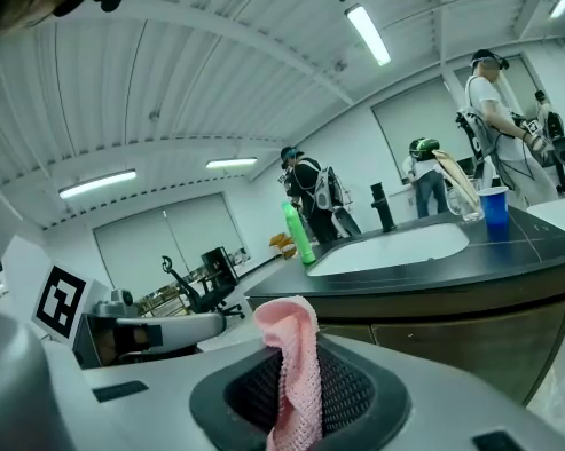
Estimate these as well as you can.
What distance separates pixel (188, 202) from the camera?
437.8 cm
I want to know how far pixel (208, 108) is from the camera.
225.3 cm
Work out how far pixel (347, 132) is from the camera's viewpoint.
339.0 cm
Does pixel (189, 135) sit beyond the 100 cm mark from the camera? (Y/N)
Y
